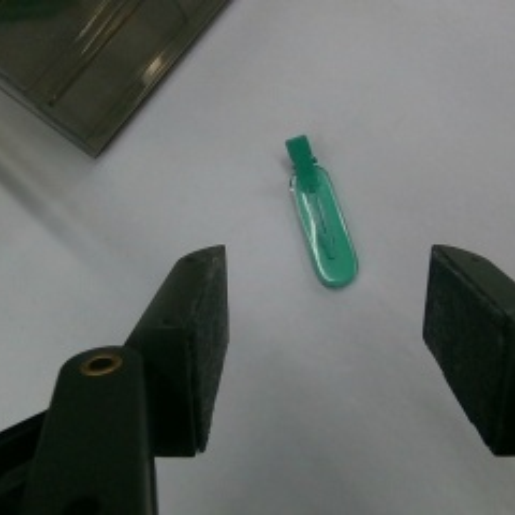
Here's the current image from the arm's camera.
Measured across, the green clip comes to 0.014 m.
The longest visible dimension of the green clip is 0.054 m.
